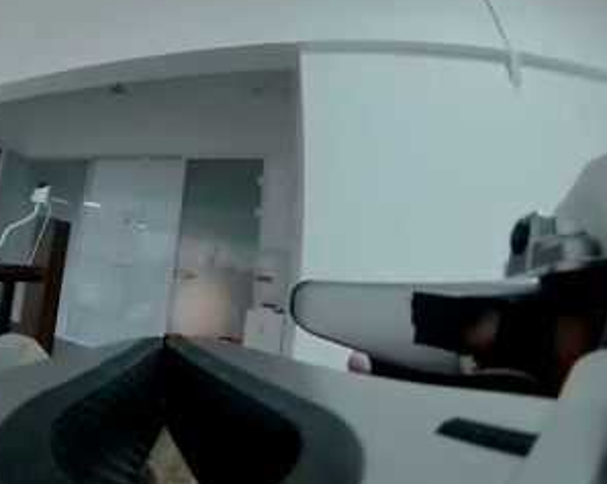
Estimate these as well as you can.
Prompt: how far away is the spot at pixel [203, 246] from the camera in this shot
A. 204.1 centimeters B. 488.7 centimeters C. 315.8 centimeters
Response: C

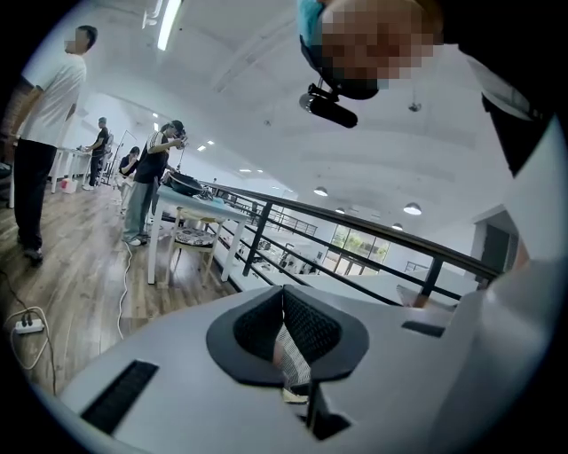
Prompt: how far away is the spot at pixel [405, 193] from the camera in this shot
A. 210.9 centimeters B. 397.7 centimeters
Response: B

